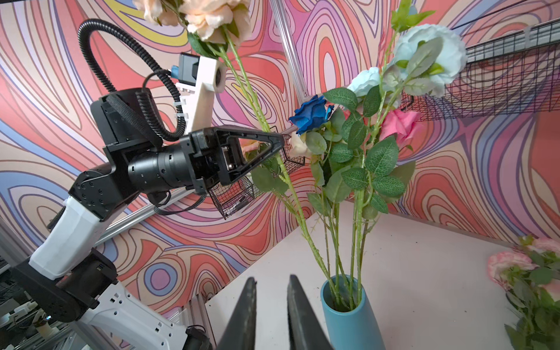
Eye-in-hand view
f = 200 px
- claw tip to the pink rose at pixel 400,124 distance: 10.2 in
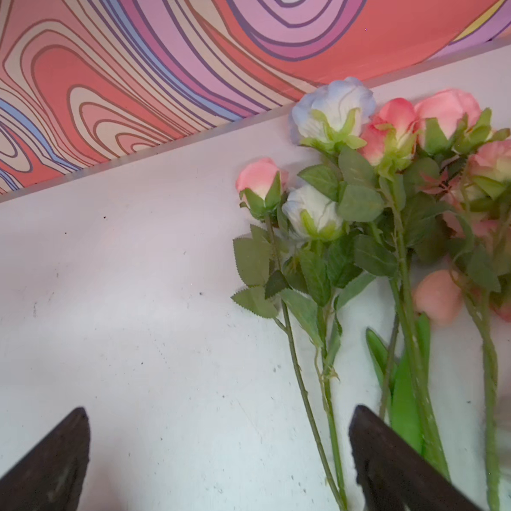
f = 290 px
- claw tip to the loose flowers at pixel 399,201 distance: 10.0 in
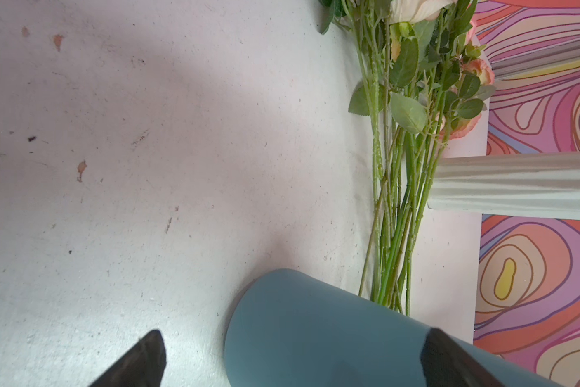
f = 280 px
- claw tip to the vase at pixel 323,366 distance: 2.7 in
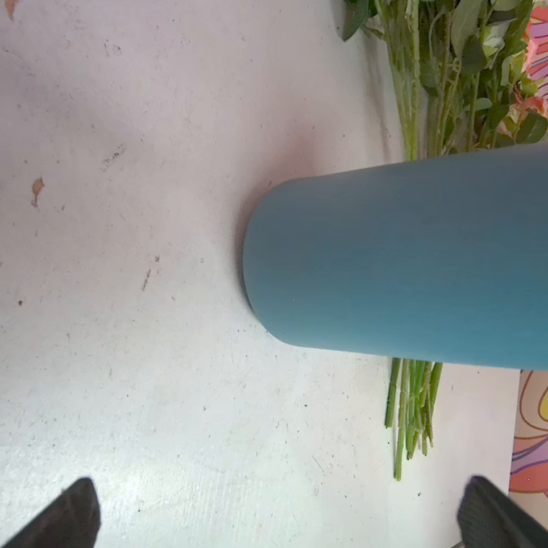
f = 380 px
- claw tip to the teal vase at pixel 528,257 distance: 4.2 in
